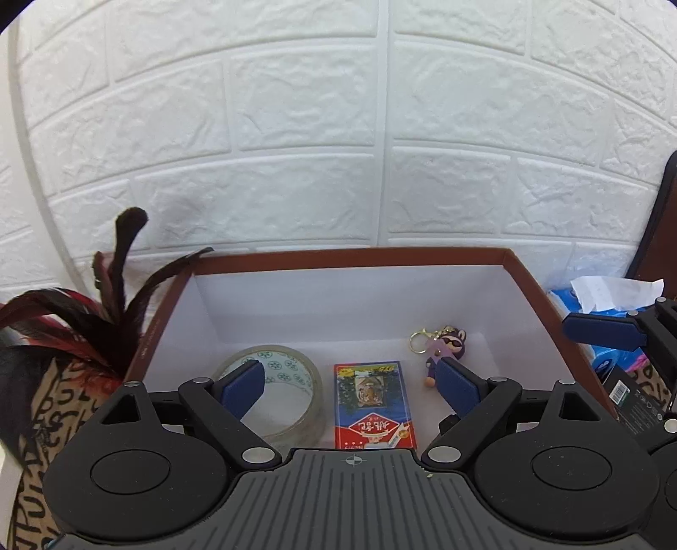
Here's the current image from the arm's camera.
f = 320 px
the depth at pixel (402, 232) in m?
~0.245 metres

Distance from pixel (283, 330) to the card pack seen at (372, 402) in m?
~0.115 metres

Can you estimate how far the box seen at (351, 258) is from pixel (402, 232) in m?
~0.046 metres

